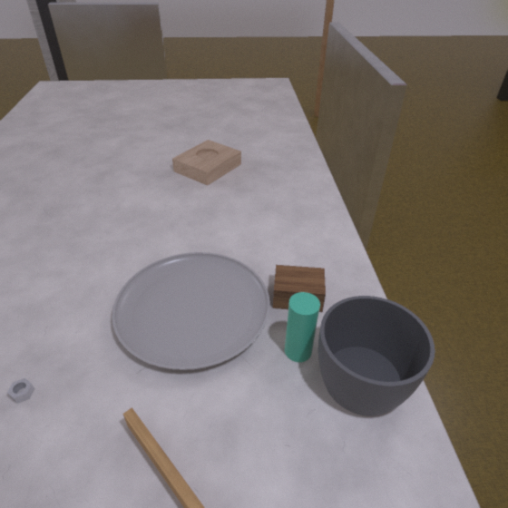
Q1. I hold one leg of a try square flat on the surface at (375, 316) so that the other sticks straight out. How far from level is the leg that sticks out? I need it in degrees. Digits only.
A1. 5

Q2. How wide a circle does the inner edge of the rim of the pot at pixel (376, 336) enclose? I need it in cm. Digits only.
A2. 9.6

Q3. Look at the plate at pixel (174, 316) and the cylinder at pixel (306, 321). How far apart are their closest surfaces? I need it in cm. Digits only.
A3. 2.8

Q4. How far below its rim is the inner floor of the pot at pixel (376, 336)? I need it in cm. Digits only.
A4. 6.7

